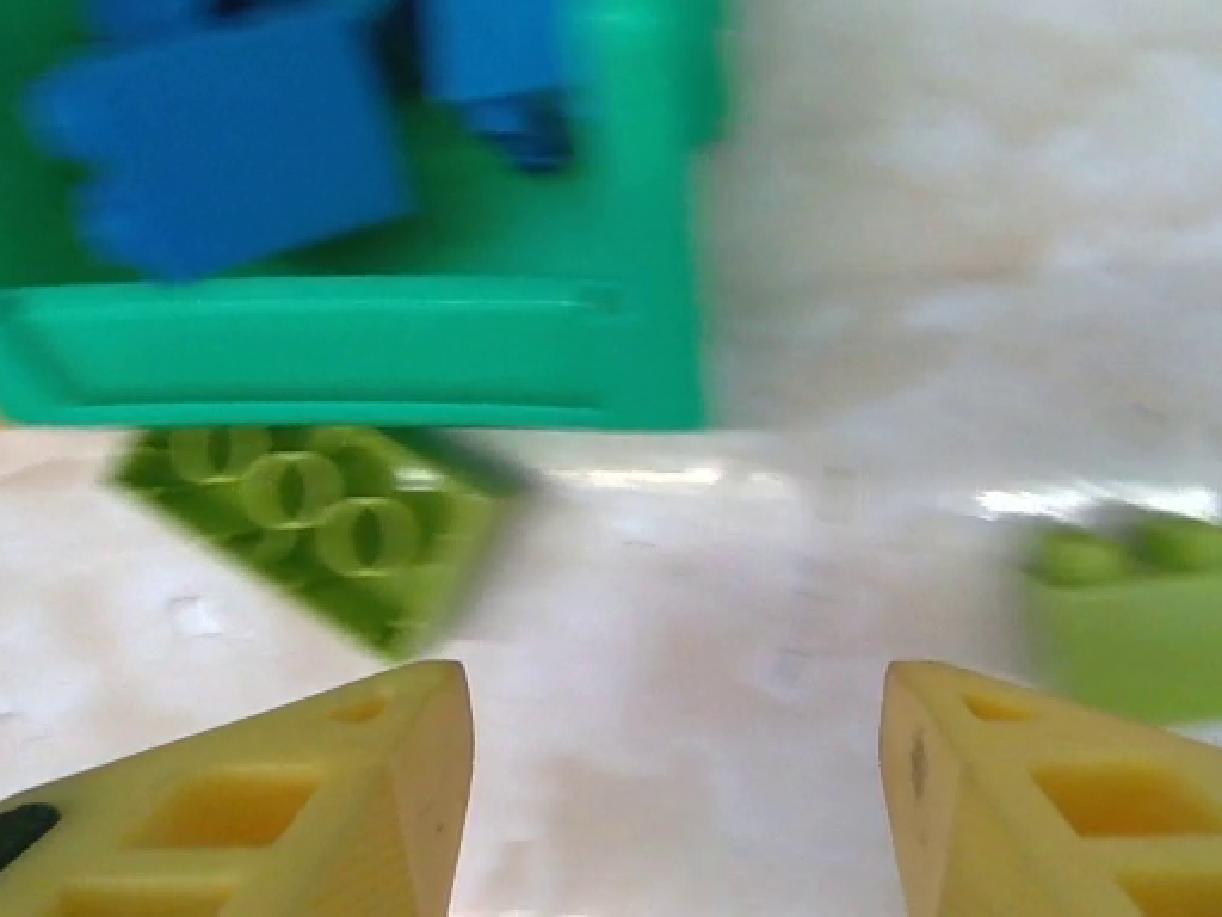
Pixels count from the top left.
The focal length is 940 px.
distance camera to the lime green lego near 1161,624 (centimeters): 13
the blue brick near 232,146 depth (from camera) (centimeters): 13
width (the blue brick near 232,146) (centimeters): 4
